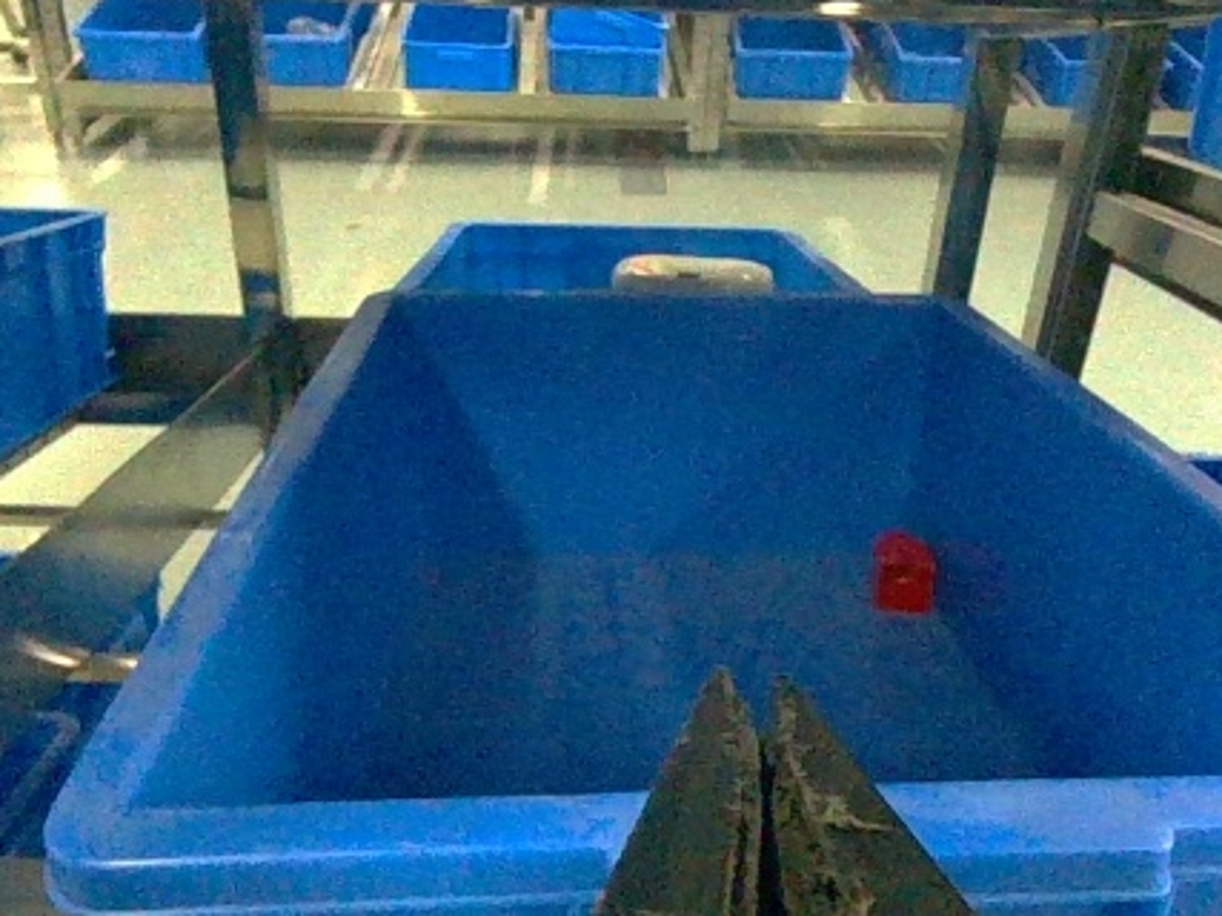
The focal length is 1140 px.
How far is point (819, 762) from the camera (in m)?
0.08
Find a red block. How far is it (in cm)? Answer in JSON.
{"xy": [905, 573], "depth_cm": 66.4}
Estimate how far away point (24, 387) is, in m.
0.93
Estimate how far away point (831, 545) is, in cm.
73.4
